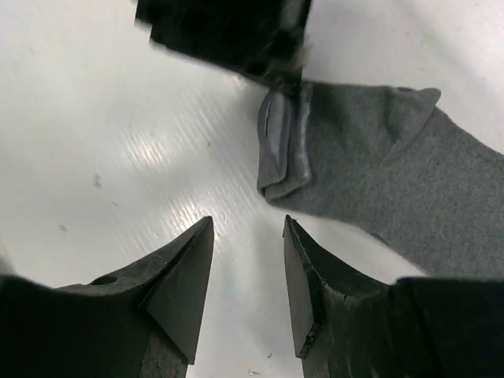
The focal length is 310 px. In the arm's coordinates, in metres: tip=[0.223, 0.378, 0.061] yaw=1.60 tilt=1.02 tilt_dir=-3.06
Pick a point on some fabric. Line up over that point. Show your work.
Fabric: at (394, 171)
Where the gripper would land: (258, 227)
Error right in the picture ≈ 0.088 m
Error up in the picture ≈ 0.035 m
Picture right, in the arm's axes = (cos(yaw), sin(yaw)) = (cos(1.60), sin(1.60)) = (-0.029, 1.000)
Picture up, in the arm's axes = (-sin(yaw), cos(yaw)) = (-1.000, -0.029)
Move = error right × picture right + error up × picture up = 0.088 × (-0.029, 1.000) + 0.035 × (-1.000, -0.029) = (-0.038, 0.087) m
Goal = tip + move = (0.223, 0.378) + (-0.038, 0.087) = (0.185, 0.465) m
Distance to move = √((-0.038)² + 0.087²) = 0.095 m
Lined up to begin with (within 0.02 m)? 0.095 ≥ 0.02, so no
